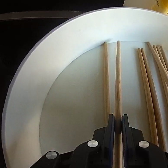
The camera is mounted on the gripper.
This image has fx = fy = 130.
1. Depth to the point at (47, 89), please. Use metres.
0.153
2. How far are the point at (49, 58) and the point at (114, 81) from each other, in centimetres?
8.1
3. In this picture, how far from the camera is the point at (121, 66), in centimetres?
16.8
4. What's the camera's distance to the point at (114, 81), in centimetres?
15.8
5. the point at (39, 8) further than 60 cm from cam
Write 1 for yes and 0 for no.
0
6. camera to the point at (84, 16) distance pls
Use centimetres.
13.2
